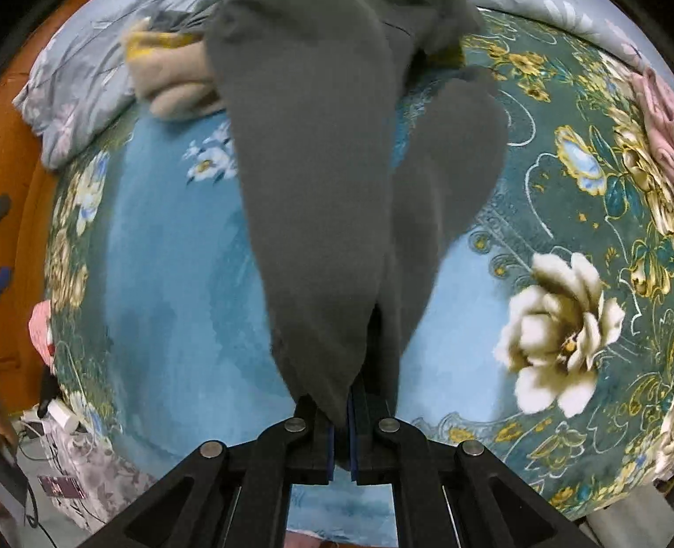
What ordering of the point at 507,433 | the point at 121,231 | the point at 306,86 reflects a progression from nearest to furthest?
1. the point at 306,86
2. the point at 507,433
3. the point at 121,231

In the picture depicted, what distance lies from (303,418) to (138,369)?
0.376 m

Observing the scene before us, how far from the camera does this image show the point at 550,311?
0.192 meters

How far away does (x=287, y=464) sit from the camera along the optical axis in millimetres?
62

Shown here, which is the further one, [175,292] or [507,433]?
[175,292]

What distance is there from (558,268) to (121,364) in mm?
588

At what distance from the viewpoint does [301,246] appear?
0.406ft

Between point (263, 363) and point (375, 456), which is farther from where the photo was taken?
point (263, 363)

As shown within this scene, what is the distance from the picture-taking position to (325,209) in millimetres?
128

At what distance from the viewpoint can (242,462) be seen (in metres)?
0.060

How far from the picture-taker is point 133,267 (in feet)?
1.083

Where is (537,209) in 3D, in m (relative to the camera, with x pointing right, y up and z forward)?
(0.190, 0.067, 0.203)

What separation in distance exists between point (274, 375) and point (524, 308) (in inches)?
9.72

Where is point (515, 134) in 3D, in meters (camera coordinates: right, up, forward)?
(0.186, 0.153, 0.214)

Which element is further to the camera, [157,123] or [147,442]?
[157,123]

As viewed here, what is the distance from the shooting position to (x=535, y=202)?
0.669ft

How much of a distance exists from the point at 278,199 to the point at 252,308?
16.7 centimetres

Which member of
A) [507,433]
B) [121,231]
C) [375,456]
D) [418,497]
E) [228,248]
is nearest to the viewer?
[418,497]

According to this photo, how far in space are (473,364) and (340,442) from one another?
173 mm

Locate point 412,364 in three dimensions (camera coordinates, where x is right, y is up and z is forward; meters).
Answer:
(0.066, -0.078, 0.222)

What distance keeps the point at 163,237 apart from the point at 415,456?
0.383 m

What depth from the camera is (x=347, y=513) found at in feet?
0.687

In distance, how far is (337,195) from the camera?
0.425ft
